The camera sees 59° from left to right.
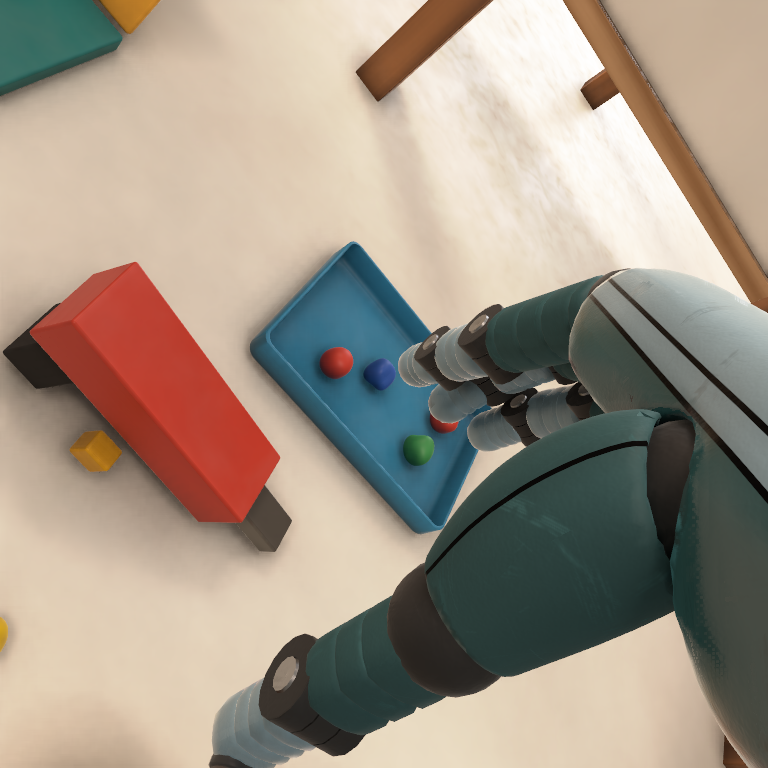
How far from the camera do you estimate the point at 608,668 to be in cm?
70.8

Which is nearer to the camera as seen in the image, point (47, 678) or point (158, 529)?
point (47, 678)

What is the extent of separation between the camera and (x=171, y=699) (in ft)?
1.313

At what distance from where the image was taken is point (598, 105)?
1.221 metres

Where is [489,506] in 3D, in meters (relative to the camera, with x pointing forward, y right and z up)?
(0.085, 0.013, -0.015)

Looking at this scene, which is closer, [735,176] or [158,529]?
[158,529]

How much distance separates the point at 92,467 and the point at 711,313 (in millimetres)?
375

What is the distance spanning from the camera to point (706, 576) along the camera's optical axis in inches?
2.60

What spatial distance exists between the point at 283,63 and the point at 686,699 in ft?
2.728

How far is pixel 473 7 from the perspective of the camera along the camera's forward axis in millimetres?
657

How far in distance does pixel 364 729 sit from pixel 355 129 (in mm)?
688

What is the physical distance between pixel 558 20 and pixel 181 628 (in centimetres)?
126.4

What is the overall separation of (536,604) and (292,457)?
447mm

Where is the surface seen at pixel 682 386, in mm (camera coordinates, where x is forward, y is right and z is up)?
(82, 36, 0)

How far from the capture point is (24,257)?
42.6 cm

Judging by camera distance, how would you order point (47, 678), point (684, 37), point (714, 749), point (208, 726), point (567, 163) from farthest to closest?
point (567, 163), point (684, 37), point (714, 749), point (208, 726), point (47, 678)

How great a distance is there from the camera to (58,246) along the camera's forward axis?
0.444m

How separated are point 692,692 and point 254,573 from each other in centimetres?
61.9

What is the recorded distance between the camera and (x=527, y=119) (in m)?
1.019

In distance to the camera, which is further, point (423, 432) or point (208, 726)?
point (423, 432)

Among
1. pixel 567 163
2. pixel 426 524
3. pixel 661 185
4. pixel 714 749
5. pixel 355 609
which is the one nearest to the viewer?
pixel 355 609

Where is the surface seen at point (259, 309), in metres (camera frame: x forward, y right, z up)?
(0.543, -0.100, 0.060)

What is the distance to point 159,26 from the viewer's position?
0.568 m
